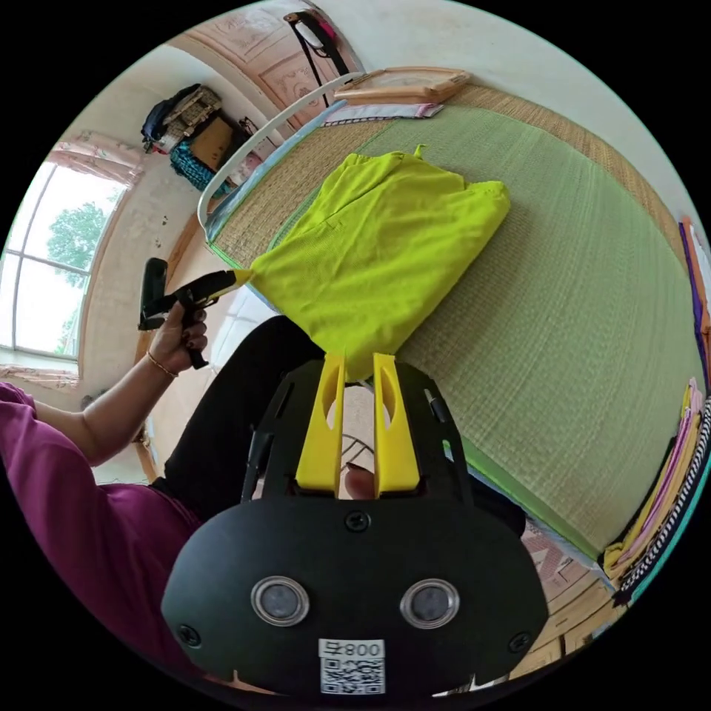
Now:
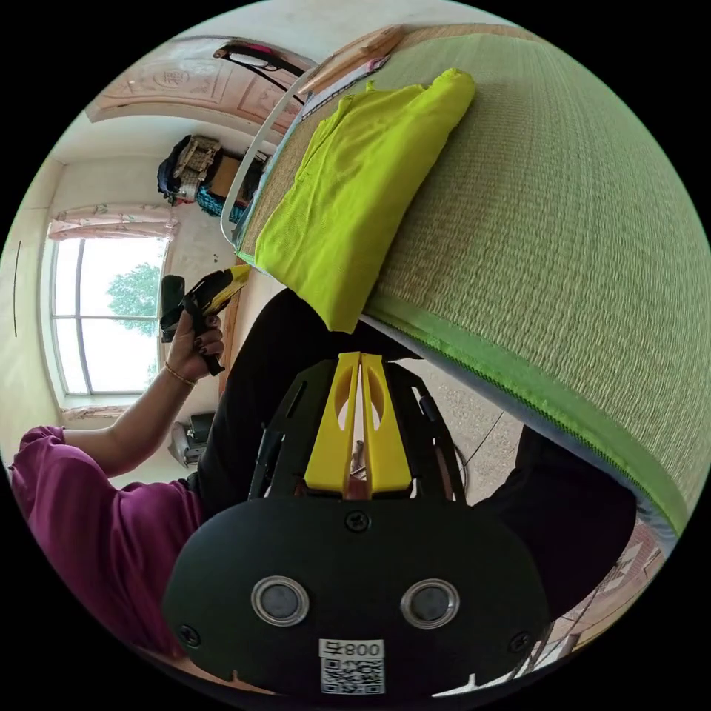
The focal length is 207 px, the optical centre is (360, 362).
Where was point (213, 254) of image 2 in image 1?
[164, 215]
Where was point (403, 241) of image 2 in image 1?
[419, 333]
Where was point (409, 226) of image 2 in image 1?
[426, 323]
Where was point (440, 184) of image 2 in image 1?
[456, 298]
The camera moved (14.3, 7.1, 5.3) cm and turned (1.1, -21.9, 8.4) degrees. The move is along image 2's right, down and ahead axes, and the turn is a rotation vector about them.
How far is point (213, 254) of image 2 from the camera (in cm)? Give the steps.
Match in image 1: (164, 215)
Lens distortion: too large to triangulate
Estimated depth: about 227.6 cm
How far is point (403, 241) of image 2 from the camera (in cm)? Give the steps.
Match in image 1: (419, 333)
Lens distortion: too large to triangulate
Estimated depth: about 19.8 cm
